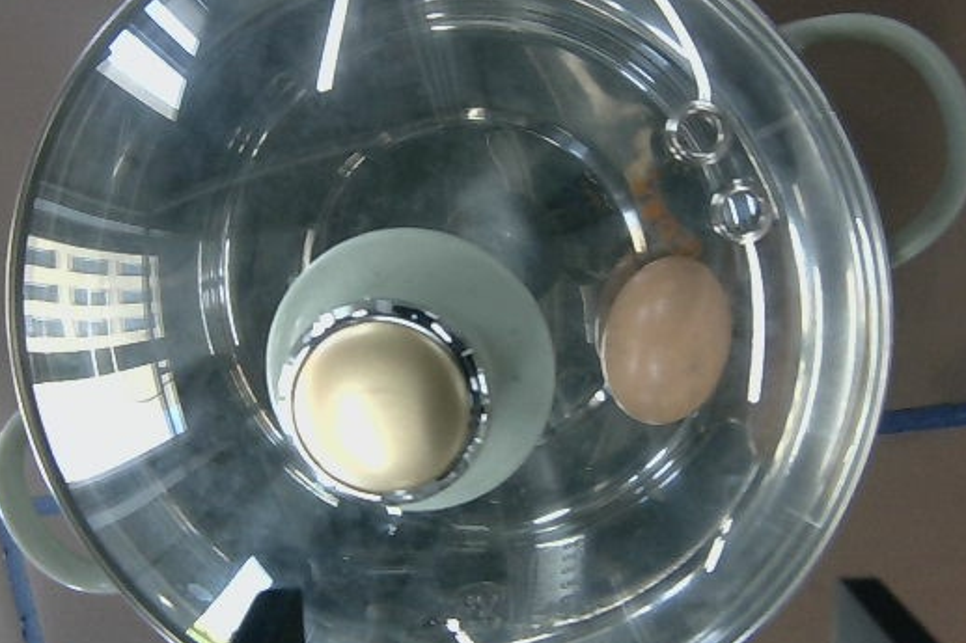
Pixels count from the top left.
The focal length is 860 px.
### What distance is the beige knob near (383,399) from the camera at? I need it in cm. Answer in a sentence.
I'd say 17.2 cm.

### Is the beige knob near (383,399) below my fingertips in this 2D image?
No.

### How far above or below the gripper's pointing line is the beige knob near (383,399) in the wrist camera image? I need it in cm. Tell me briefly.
3.4 cm up in the tool frame.

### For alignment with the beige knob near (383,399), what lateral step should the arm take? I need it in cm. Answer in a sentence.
That's 3.5 cm to the left.

